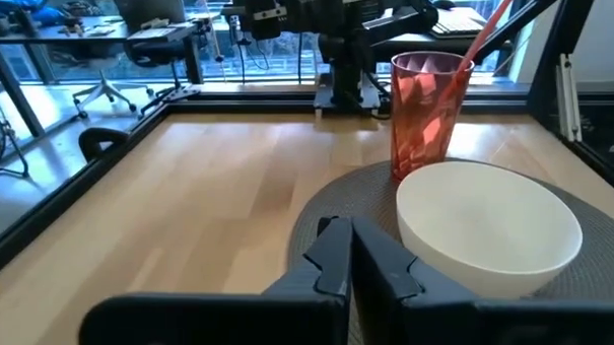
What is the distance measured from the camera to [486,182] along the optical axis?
360 millimetres

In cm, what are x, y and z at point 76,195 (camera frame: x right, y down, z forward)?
(-31.3, 3.1, 45.1)

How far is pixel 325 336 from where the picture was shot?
36mm

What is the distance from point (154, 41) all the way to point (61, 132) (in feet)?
5.145

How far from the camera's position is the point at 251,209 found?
1.369ft

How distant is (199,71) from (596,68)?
2227mm

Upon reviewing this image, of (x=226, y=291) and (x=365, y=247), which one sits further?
(x=226, y=291)

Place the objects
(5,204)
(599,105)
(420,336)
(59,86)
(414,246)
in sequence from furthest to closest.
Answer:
(59,86), (5,204), (599,105), (414,246), (420,336)

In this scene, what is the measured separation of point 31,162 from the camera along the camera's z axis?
2.417 m

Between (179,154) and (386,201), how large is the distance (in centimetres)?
34.5

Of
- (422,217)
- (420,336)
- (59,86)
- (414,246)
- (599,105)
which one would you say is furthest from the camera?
(59,86)

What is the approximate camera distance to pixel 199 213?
1.367 feet

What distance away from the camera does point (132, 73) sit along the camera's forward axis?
327.9 cm

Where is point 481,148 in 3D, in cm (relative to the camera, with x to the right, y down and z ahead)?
(28.2, -3.9, 52.1)

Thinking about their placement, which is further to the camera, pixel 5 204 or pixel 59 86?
pixel 59 86

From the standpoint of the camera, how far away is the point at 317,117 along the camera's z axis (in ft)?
2.131

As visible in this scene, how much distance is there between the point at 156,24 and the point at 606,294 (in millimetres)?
2419

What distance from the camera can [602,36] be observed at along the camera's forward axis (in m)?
0.581

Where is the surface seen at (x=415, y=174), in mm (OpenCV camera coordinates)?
(121, 2, 362)

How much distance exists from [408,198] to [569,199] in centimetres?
22.9

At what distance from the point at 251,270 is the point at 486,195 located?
0.270 meters

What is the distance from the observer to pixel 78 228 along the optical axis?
402 mm
